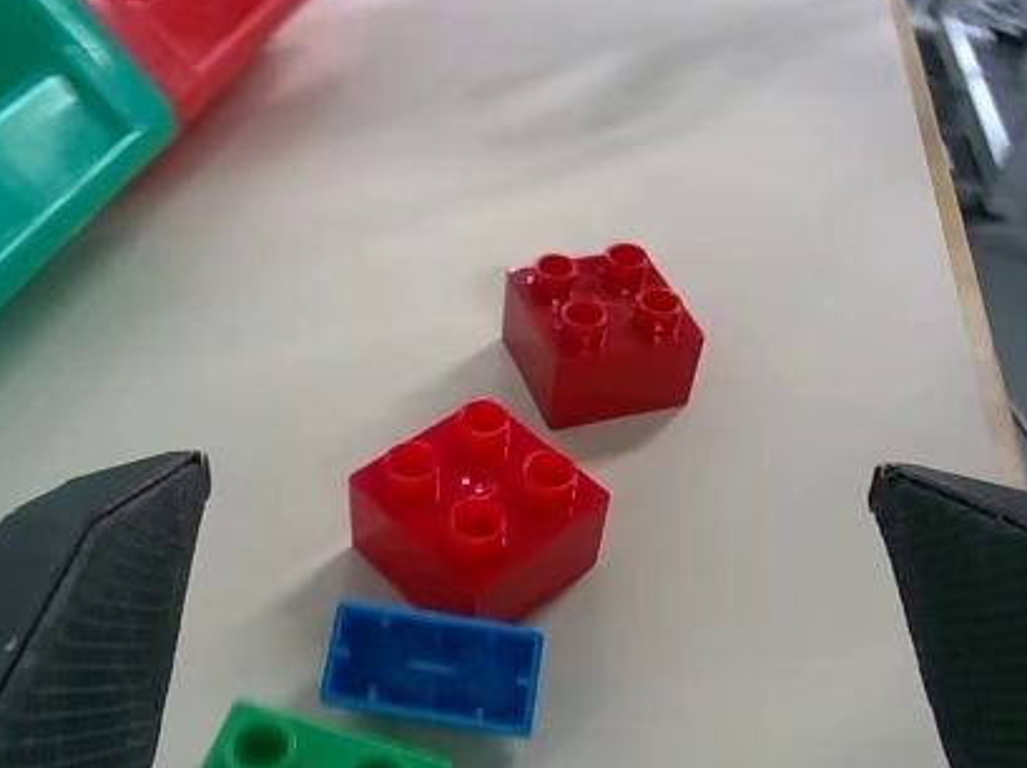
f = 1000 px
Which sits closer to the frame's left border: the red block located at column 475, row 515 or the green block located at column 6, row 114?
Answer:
The green block.
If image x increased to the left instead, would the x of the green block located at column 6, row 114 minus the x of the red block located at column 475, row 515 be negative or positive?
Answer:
Positive.
